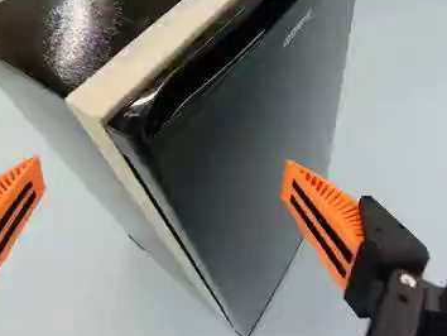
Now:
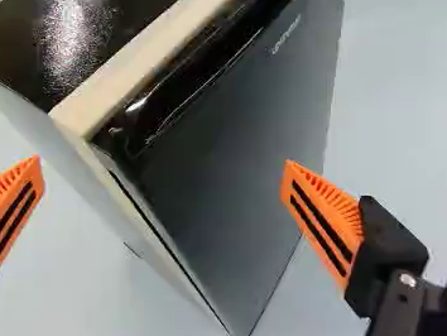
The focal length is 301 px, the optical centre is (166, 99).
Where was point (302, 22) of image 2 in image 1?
[313, 16]
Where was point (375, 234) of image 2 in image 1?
on the gripper
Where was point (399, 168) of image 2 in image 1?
[406, 168]
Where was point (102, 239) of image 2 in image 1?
[108, 232]
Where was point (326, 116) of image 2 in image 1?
[333, 114]
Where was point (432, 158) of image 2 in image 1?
[440, 159]
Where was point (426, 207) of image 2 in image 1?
[432, 208]
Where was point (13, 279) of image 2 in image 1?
[19, 270]
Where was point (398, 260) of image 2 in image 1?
on the gripper
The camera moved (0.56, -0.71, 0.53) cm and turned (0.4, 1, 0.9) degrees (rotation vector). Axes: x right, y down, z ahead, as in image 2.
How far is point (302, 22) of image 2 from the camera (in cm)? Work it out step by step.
Match in image 1: (313, 16)
Lens distortion: small
Corrected for the turn = (313, 16) rotated by (-0.4, -1, -0.9) degrees = (305, 17)
Parallax in y = 17 - 22 = -5 px, too small to triangulate
Estimated depth ≈ 36.6 cm
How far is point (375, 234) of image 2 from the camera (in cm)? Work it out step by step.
Match in image 1: it moves with the camera, so can't triangulate
Estimated depth ≈ 11.8 cm
